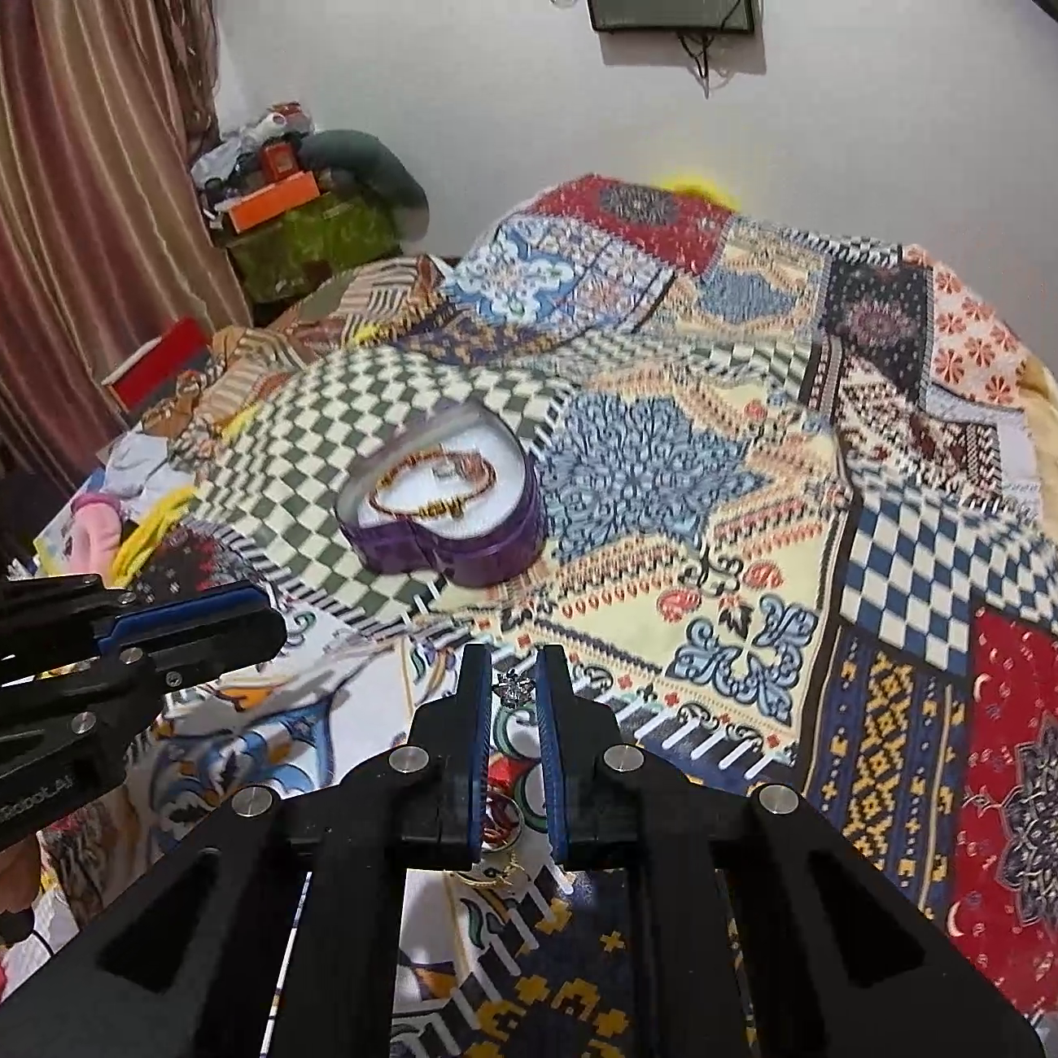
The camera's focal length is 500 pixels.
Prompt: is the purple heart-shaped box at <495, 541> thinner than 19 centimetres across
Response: Yes

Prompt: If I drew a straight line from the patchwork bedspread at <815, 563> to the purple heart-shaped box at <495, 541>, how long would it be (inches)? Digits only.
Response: 5.5

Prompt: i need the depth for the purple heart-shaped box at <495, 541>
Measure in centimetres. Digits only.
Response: 21.0

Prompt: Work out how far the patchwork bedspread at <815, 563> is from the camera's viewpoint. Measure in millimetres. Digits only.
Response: 184

